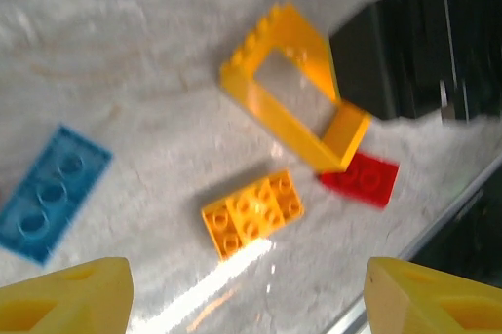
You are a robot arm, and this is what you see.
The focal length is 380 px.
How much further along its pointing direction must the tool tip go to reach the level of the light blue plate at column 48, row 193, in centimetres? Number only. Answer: 8.7
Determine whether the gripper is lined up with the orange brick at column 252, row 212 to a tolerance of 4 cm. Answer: no
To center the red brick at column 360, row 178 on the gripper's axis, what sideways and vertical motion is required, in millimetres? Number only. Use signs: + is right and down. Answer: [80, 72]
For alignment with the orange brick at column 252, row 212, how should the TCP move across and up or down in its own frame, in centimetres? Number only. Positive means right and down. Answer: [0.4, 7.1]
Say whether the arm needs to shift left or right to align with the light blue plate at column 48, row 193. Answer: left
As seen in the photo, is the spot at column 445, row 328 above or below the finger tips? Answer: below
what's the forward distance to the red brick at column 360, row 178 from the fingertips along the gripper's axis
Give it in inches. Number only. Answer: 6.4
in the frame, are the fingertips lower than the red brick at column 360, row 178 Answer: yes
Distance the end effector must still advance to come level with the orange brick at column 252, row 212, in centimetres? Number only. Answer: 12.1
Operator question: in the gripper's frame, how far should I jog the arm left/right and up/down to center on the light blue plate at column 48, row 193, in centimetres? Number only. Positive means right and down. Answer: [-9.8, 3.5]
